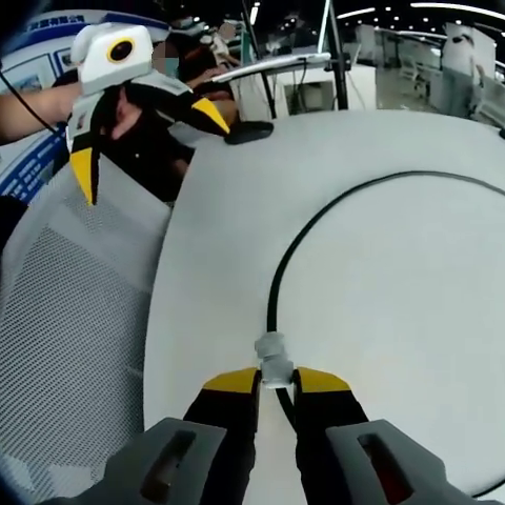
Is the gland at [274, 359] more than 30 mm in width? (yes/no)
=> no
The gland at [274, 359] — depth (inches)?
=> 4.4 in
